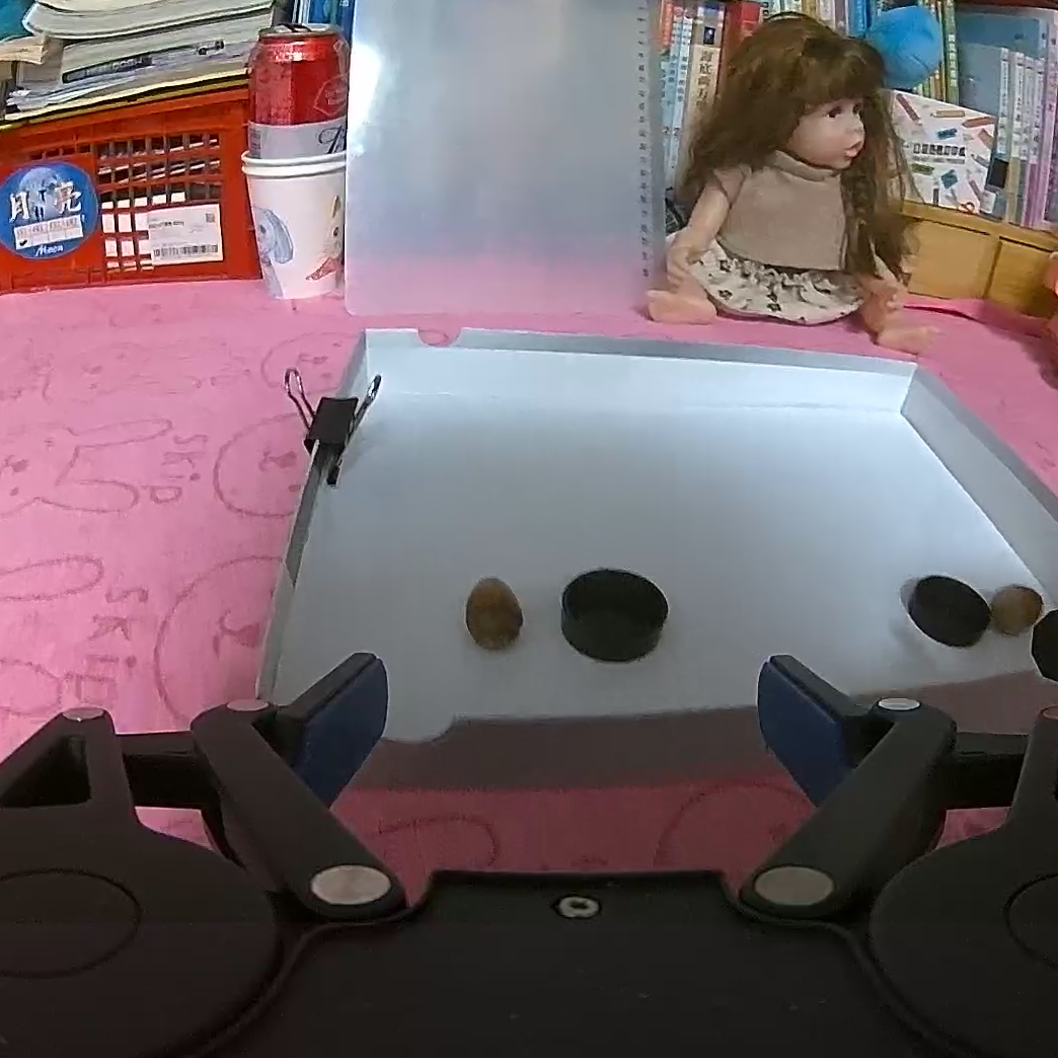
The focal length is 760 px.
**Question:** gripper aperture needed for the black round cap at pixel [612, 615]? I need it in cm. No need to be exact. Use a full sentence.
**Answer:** Side to side, the width of the black round cap at pixel [612, 615] is about 3 centimetres.

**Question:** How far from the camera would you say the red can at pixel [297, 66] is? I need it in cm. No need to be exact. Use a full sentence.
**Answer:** Along the camera's viewing axis, the red can at pixel [297, 66] is 39 centimetres out.

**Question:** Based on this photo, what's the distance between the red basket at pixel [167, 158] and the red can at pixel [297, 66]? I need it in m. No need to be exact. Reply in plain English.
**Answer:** Straight-line distance, the red basket at pixel [167, 158] to the red can at pixel [297, 66]: 0.14 metres.

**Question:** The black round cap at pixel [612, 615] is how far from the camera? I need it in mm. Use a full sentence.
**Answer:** The range from the camera to the black round cap at pixel [612, 615] is 235 millimetres.

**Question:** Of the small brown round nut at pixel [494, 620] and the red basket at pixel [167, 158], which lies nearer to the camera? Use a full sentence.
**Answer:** From the camera's viewpoint, the closer of the small brown round nut at pixel [494, 620] and the red basket at pixel [167, 158] is the small brown round nut.

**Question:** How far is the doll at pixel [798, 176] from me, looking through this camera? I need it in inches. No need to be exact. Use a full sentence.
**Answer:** The camera sees the doll at pixel [798, 176] at a depth of 19 inches.

